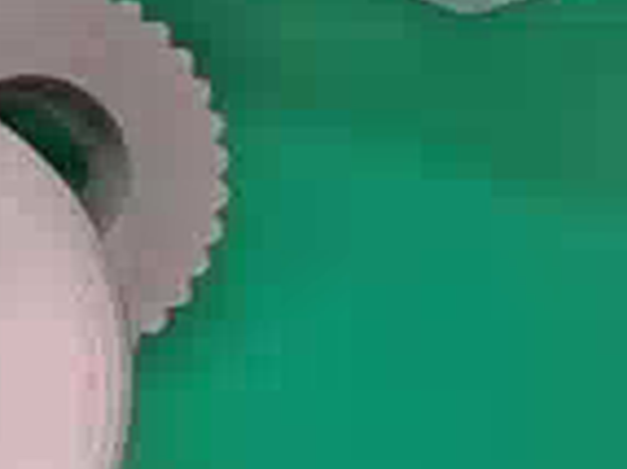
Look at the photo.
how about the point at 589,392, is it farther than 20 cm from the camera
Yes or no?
Yes
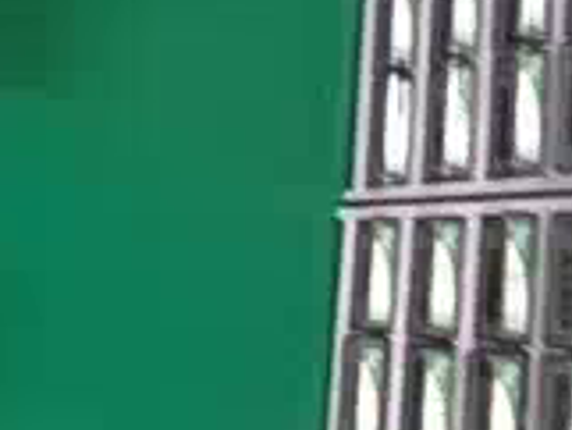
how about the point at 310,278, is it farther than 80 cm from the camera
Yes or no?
No
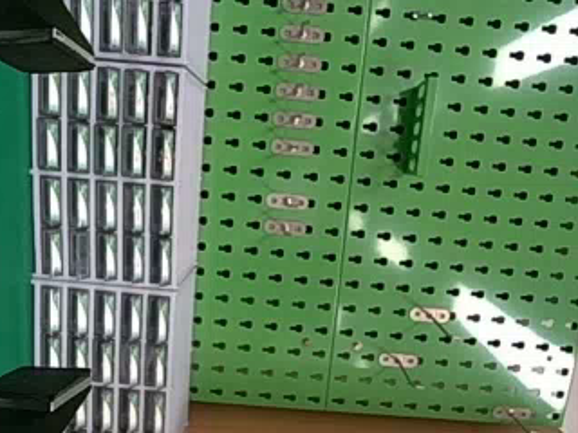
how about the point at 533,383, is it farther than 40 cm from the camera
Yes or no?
Yes
